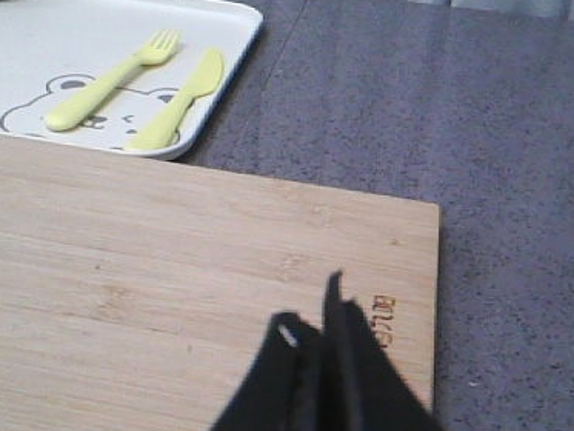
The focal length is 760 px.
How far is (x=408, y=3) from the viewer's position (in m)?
0.73

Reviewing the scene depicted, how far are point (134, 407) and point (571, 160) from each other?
341 millimetres

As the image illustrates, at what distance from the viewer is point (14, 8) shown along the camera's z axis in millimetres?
640

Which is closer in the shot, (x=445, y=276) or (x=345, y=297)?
(x=345, y=297)

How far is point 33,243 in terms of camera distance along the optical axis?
14.64 inches

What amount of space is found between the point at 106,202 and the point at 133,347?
105 mm

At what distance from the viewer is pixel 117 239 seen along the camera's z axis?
0.38 m

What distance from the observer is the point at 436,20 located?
2.290 ft

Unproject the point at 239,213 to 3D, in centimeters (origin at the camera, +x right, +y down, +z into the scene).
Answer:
(-2.5, -0.1, 40.1)

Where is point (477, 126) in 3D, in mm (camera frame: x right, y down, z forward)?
(136, -63, 533)

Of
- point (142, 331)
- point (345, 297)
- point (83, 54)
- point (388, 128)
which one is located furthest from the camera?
point (83, 54)

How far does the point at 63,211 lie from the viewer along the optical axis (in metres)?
0.39

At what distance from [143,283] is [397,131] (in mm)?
236

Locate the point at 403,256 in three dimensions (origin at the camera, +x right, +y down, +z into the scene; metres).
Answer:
(0.058, 0.020, 0.380)

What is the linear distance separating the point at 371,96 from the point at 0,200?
27.9 centimetres

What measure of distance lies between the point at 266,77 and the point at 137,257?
0.814ft

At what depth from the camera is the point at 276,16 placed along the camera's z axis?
68.0cm

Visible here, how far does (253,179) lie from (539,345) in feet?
0.57

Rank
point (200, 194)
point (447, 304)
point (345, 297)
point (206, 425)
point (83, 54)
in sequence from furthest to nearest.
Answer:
point (83, 54), point (200, 194), point (447, 304), point (345, 297), point (206, 425)

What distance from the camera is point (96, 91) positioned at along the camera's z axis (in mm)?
513

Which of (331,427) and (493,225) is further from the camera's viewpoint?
(493,225)

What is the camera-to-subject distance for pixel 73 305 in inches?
13.38

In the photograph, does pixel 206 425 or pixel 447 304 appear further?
pixel 447 304
